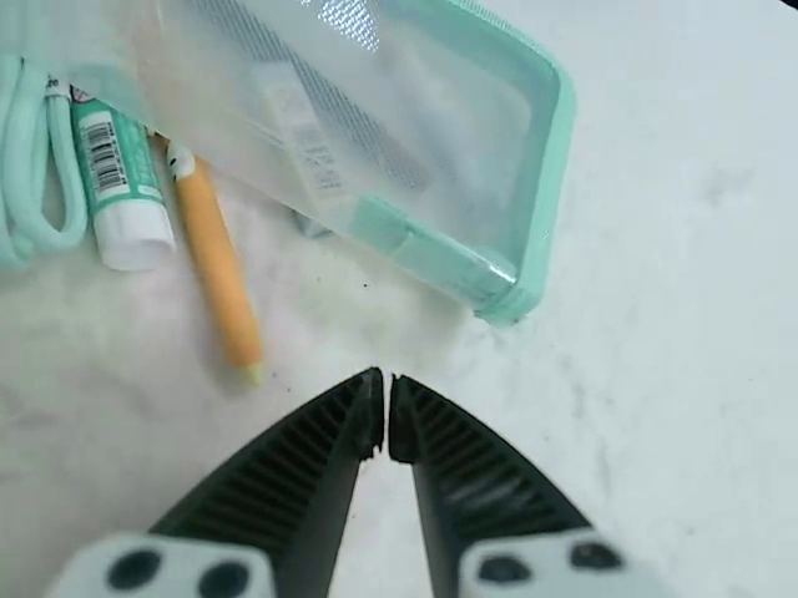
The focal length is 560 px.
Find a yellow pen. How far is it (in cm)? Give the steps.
Pixel: (218, 275)
Edges: (189, 175), (253, 383)
Size in pixels = sqrt((253 - 189)^2 + (383 - 175)^2) = 218 px
Real size ≈ 6.5 cm
Distance from the camera = focal length * real size / size in pixels = 560 * 6.5 / 218 = 16.7 cm
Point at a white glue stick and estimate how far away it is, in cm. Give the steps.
Pixel: (119, 186)
Edges: (97, 99), (143, 268)
Size in pixels = sqrt((143 - 97)^2 + (268 - 99)^2) = 175 px
Real size ≈ 4.8 cm
Distance from the camera = focal length * real size / size in pixels = 560 * 4.8 / 175 = 15.4 cm
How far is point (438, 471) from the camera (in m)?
0.10
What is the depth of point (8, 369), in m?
0.14
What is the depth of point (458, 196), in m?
0.21
